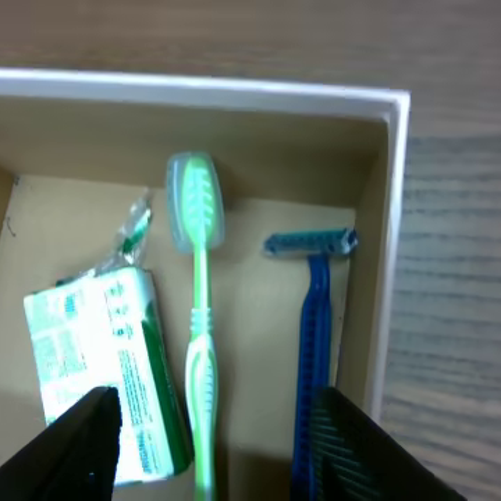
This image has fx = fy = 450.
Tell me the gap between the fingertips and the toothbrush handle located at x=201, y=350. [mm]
79
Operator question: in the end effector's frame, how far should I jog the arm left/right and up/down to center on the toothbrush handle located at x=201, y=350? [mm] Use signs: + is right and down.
-3, 36
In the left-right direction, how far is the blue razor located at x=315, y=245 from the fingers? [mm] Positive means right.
45
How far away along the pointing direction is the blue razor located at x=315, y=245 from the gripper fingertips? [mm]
105
